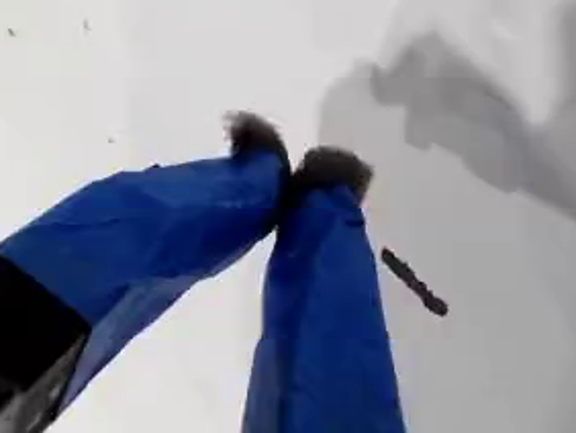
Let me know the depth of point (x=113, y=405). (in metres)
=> Maybe 0.304 metres.
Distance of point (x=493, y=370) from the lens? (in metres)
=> Its depth is about 0.196 metres.
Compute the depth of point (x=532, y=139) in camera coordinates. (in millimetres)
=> It's roughly 181 millimetres from the lens.
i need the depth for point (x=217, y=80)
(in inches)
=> 9.6 inches.
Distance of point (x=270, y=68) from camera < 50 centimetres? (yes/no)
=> Yes
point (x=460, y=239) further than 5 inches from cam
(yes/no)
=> Yes
